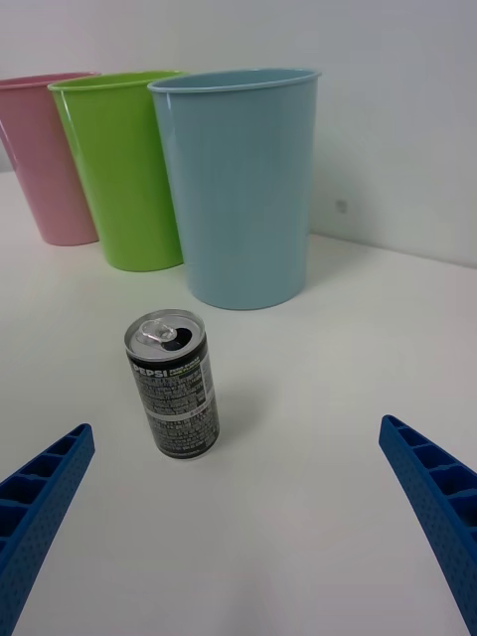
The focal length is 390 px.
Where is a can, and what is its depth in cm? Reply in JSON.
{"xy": [174, 383], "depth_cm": 24.3}
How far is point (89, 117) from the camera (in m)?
0.409
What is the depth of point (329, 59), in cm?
45.7
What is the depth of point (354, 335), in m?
0.393
